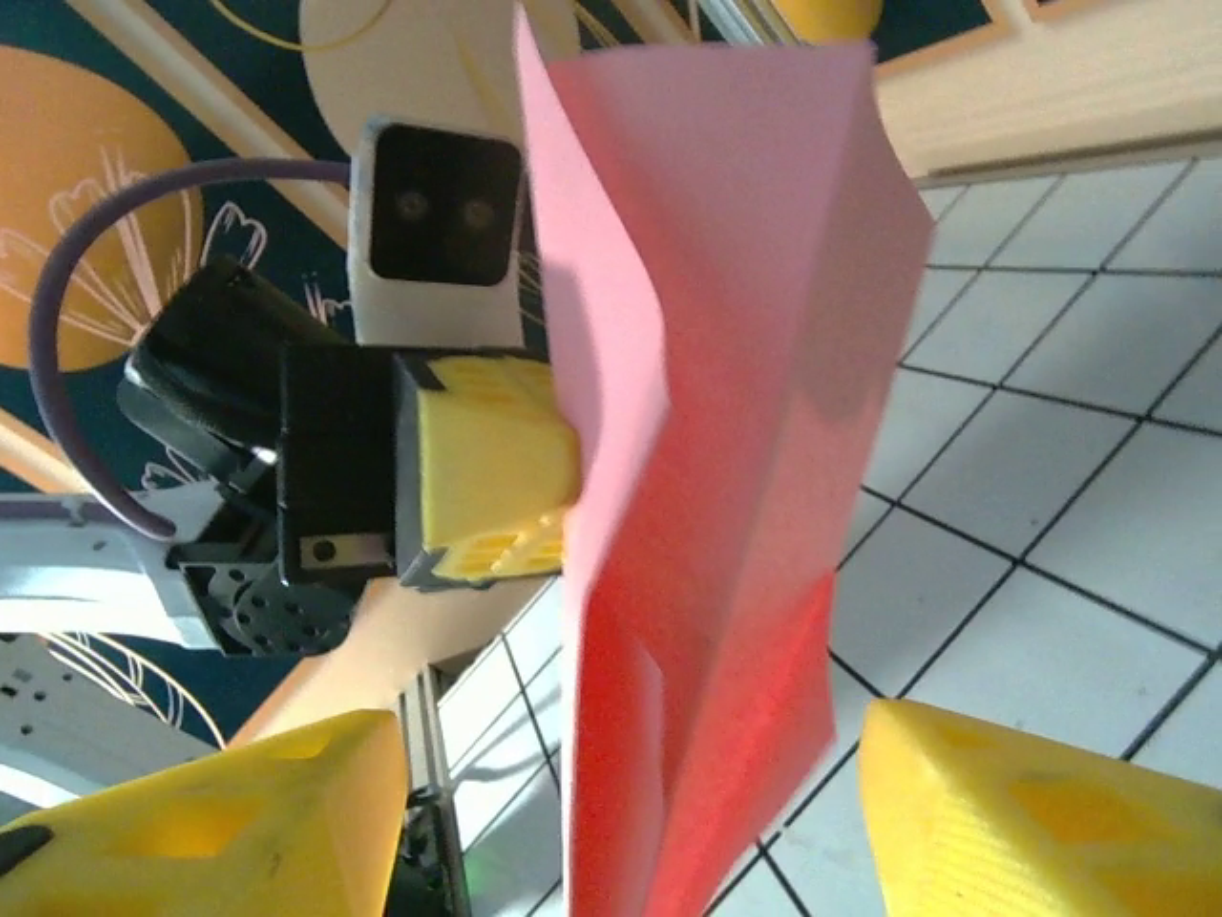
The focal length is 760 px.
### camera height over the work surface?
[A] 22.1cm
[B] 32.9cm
B

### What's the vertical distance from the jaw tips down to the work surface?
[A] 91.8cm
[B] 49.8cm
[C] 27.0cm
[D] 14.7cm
C

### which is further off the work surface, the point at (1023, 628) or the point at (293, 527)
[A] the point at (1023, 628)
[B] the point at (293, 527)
B

